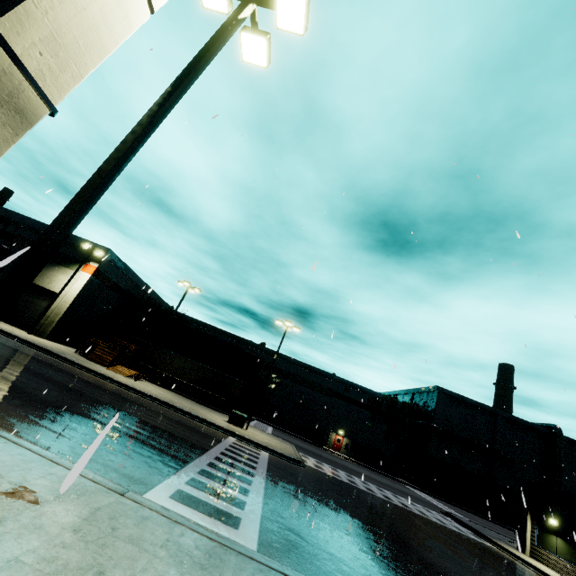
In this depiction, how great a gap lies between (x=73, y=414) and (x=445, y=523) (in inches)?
1031

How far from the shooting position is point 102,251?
97.8 feet

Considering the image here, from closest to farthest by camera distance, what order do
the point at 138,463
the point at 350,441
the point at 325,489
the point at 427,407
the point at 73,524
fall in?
the point at 73,524, the point at 138,463, the point at 325,489, the point at 350,441, the point at 427,407

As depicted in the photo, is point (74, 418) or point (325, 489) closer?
point (74, 418)

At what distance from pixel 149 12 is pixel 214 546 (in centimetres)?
932

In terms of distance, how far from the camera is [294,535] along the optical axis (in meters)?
8.00

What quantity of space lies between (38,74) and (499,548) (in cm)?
3211

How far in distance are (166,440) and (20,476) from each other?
7.78 metres

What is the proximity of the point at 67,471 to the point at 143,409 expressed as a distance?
11632 mm

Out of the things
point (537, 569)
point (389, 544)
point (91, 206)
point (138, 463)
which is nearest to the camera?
point (91, 206)

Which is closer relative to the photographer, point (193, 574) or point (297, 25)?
point (193, 574)

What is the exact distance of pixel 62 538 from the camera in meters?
3.96

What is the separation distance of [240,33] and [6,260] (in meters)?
7.83

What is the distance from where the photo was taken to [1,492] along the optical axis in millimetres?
4340

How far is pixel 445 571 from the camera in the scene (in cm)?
1045

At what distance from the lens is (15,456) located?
5.48m

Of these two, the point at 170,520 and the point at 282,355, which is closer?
the point at 170,520

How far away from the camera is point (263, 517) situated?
8383 mm

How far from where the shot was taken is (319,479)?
59.1ft

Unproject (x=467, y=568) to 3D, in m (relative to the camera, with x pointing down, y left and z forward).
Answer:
(11.80, -7.55, 12.12)

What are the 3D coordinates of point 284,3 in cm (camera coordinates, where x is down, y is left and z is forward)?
(-580, 6, 586)

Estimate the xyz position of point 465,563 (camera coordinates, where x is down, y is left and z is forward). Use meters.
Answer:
(12.17, -7.85, 12.71)

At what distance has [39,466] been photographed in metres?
5.48
